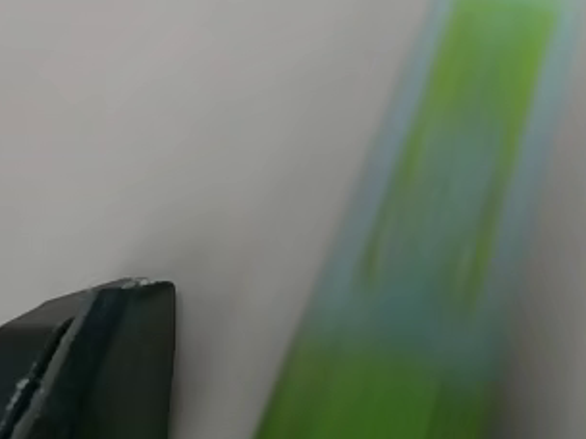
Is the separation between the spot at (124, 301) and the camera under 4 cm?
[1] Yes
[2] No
[2] No
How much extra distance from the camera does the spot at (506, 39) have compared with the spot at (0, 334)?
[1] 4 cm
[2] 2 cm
[1] 4 cm
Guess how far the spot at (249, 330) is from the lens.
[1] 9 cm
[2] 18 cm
[1] 9 cm
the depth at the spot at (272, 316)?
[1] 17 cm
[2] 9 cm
[2] 9 cm
